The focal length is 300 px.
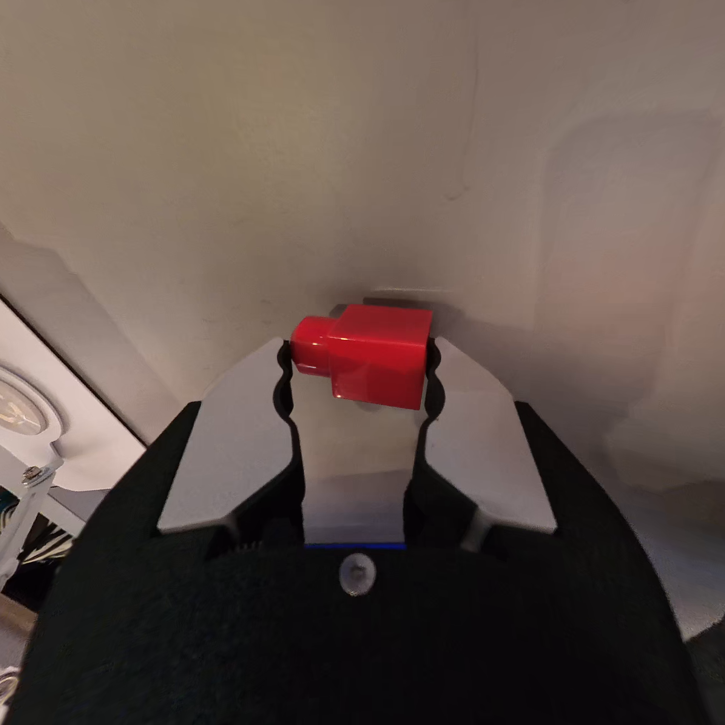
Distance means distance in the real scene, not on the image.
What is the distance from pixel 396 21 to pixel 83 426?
326mm

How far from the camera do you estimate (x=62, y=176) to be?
0.14 meters

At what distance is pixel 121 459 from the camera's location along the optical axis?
268 millimetres

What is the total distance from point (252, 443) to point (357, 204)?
0.337ft

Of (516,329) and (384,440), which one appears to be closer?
(516,329)

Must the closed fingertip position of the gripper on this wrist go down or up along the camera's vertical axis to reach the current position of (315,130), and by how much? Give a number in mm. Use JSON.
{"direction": "up", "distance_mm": 79}

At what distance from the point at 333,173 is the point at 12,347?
0.26 metres

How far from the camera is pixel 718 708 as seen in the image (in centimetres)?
14.4

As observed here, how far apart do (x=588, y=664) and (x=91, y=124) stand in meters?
0.22

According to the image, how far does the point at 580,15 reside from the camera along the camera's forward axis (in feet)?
0.29

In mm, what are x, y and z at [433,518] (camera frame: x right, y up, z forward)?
(17, -37, 72)

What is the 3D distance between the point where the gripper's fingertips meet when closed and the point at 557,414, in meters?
0.12

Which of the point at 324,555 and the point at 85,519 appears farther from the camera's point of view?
the point at 85,519

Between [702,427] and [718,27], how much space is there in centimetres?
16.1

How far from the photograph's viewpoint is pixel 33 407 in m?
0.23

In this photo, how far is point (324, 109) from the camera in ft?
0.37

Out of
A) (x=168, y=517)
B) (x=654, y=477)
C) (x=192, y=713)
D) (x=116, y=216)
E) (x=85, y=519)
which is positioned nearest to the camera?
(x=192, y=713)

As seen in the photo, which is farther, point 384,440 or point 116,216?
point 384,440

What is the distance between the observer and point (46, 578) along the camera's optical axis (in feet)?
6.21

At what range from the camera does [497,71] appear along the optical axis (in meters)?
0.10

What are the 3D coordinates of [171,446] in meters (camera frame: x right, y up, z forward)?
(-0.048, -0.021, 0.076)

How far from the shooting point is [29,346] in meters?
0.21

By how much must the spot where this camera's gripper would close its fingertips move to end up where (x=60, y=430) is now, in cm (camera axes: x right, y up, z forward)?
(-24.5, -6.5, 10.5)

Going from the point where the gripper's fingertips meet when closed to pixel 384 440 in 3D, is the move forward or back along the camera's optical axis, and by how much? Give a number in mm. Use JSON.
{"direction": "forward", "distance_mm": 57}

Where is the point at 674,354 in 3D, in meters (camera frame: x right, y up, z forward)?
(0.140, 0.003, 0.137)

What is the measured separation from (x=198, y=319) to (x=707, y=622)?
1.462 ft

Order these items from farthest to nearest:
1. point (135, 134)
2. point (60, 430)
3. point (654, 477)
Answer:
point (60, 430)
point (654, 477)
point (135, 134)
